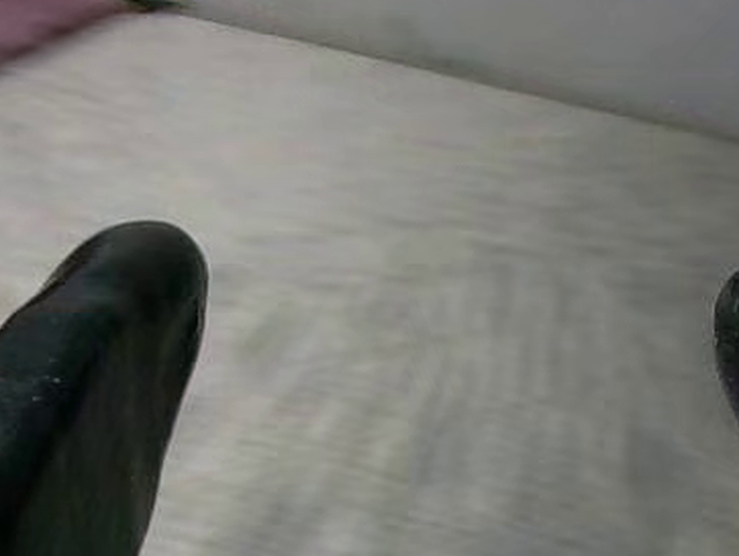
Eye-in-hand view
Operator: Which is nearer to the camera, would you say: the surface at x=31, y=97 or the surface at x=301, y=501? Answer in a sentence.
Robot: Between the surface at x=31, y=97 and the surface at x=301, y=501, the one more in the foreground is the surface at x=301, y=501.
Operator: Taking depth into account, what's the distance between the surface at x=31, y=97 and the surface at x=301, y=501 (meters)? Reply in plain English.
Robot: Straight-line distance, the surface at x=31, y=97 to the surface at x=301, y=501: 0.731 metres.
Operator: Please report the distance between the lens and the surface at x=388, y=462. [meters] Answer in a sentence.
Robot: In this image, the depth of the surface at x=388, y=462 is roughly 0.581 metres.
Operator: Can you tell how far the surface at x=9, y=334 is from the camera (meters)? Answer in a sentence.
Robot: From where the picture was taken, the surface at x=9, y=334 is about 0.075 metres away.
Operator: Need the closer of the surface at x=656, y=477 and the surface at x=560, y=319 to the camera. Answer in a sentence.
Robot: Depth-wise, of the surface at x=656, y=477 and the surface at x=560, y=319, the nearer is the surface at x=656, y=477.
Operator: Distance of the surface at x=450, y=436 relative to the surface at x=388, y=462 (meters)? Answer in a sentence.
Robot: The distance separating the surface at x=388, y=462 and the surface at x=450, y=436 is roughly 0.056 metres.
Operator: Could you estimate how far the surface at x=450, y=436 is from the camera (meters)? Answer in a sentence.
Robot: The surface at x=450, y=436 appears at a camera distance of 0.611 metres.
